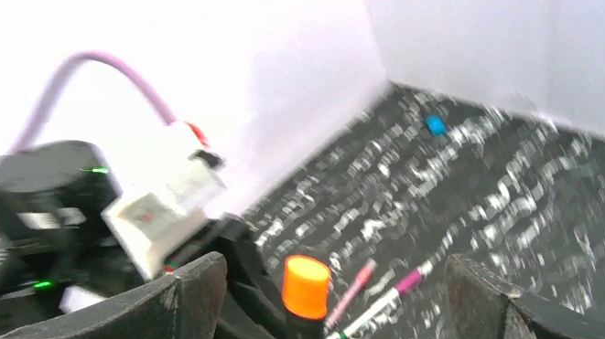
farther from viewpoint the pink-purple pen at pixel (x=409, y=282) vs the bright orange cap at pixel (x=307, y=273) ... pink-purple pen
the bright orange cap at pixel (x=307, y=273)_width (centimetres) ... 2.7
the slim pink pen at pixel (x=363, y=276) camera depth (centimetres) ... 58.8
